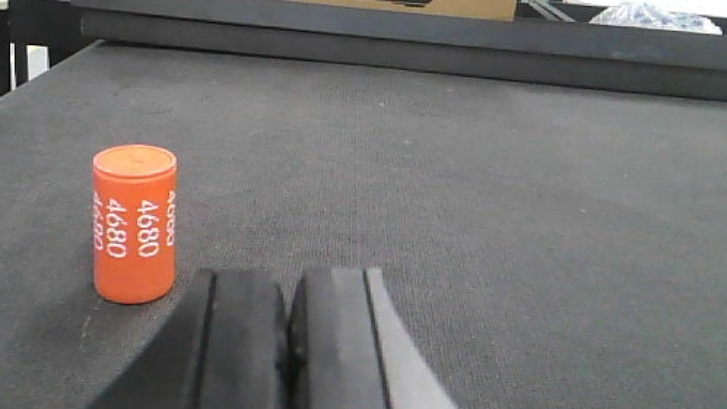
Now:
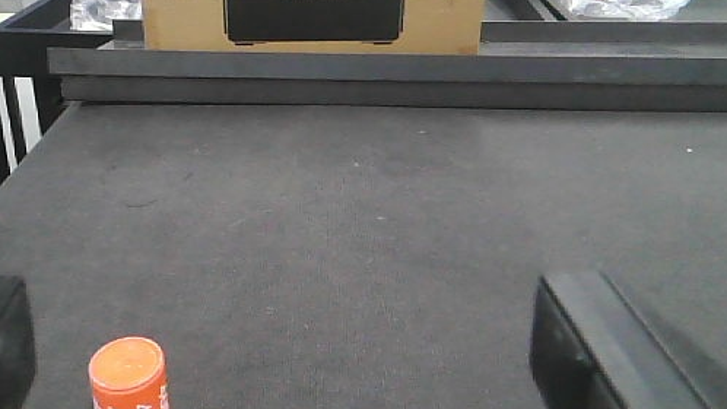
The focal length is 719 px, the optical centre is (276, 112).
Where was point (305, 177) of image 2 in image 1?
[328, 109]
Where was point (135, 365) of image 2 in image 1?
[144, 164]
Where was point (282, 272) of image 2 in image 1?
[300, 170]
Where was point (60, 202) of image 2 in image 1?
[69, 104]
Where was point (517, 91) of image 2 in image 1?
[551, 65]
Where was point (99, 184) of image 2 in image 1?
[112, 95]
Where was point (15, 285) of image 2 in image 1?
on the gripper
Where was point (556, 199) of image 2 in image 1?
[594, 147]
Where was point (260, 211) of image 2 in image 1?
[279, 127]
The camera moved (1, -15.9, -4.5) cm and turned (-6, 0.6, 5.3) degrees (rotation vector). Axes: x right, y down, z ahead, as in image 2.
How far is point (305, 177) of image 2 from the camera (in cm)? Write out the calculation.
Match in image 1: (328, 109)
Lens distortion: small
Corrected for the turn = (328, 109) rotated by (6, -0.6, -5.3) degrees = (317, 29)
Disparity in y = 29 - 177 = -148 px
Pixels from centre = 29 - 112 = -83 px
Depth = (focal length * move down - pixels from centre * move ahead) / disparity = (719 * (-15.9) - (-83) * (-4.5)) / (-148) = (-11432.1 - 373.5) / (-148) = -11805.6 / (-148) = 79.8 cm
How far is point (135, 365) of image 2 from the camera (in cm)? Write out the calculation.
Match in image 1: (144, 164)
Lens distortion: small
Corrected for the turn = (144, 164) rotated by (6, -0.6, -5.3) degrees = (138, 101)
Disparity in y = 101 - 365 = -264 px
Pixels from centre = 101 - 112 = -11 px
Depth = (focal length * move down - pixels from centre * move ahead) / disparity = (719 * (-15.9) - (-11) * (-4.5)) / (-264) = (-11432.1 - 49.5) / (-264) = -11481.6 / (-264) = 43.5 cm
